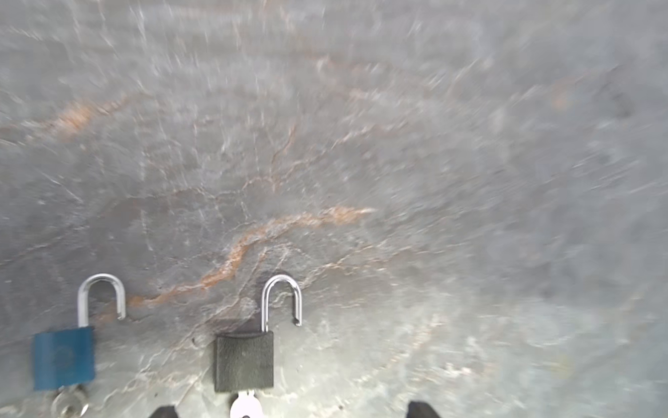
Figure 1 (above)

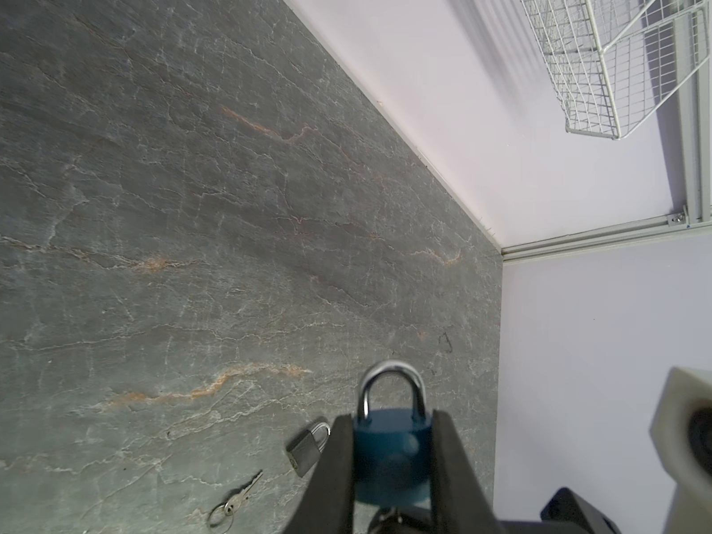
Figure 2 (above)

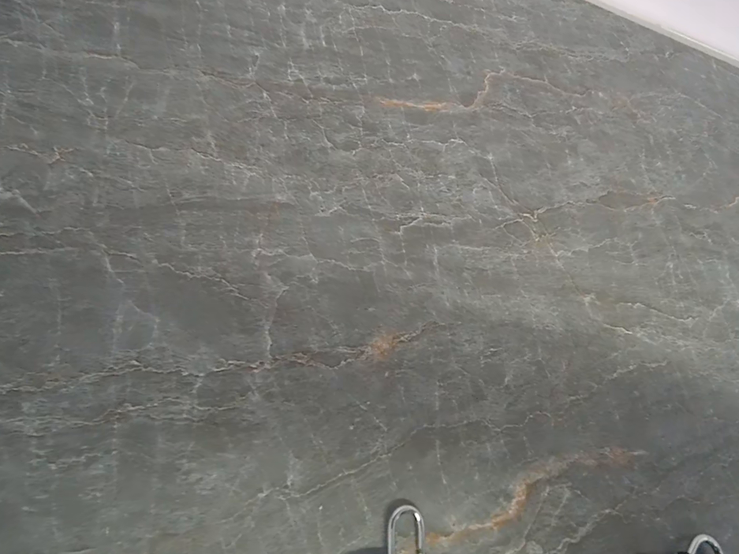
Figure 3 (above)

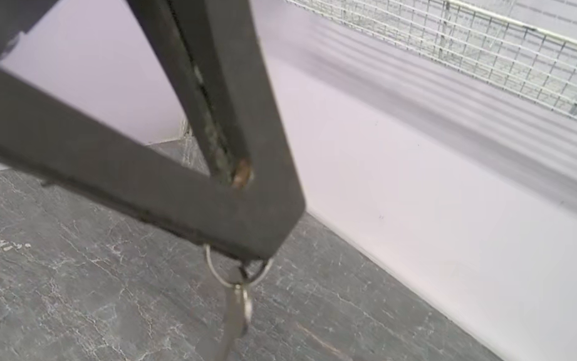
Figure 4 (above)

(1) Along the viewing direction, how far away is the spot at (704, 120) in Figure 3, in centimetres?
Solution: 48.1cm
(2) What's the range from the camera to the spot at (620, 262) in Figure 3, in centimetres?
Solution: 38.1cm
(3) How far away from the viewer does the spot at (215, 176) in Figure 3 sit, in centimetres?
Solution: 32.6cm
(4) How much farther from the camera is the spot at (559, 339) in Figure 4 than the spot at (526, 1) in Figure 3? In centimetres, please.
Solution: 7.2cm
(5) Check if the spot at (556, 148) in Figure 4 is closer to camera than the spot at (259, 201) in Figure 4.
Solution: no
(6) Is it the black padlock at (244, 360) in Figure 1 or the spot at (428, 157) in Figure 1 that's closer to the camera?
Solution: the black padlock at (244, 360) in Figure 1
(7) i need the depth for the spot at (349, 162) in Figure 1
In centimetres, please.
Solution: 23.8cm
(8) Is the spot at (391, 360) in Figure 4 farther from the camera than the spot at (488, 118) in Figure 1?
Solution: yes
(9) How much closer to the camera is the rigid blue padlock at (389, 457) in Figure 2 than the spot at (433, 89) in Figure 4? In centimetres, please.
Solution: 52.2cm
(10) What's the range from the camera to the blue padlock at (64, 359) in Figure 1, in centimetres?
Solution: 13.8cm
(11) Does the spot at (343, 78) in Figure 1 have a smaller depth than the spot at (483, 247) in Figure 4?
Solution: yes
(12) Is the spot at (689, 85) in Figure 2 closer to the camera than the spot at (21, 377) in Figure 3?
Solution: no
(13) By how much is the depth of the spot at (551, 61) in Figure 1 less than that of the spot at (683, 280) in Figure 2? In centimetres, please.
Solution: 18.6cm
